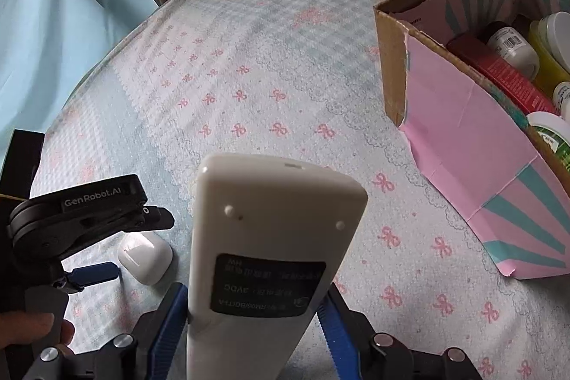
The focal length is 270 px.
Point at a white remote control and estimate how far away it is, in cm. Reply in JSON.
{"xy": [275, 225], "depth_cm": 7.8}
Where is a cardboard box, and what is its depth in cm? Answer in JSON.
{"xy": [462, 151], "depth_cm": 10.6}
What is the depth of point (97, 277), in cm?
21.6
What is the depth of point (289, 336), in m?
0.11
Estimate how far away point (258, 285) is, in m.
0.09
